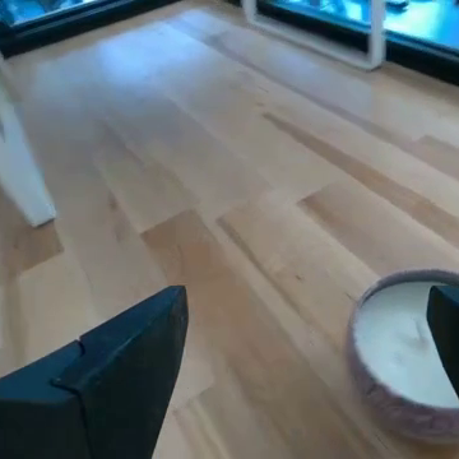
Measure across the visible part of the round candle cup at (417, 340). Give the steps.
Actual size: about 6.2 cm
Edges: (403, 434), (428, 271)
Apparent size = sqrt((428 - 403)^2 + (434 - 271)^2) = 165 px
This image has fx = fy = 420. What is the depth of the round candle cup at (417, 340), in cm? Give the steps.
Depth = focal length * actual size / apparent size = 420 * 6.2 / 165 = 15.8 cm
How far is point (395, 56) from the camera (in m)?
0.378
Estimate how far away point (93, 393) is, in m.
0.061
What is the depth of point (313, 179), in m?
0.278
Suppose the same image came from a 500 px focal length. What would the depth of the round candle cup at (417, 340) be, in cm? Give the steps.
Depth = focal length * actual size / apparent size = 500 * 6.2 / 165 = 18.8 cm
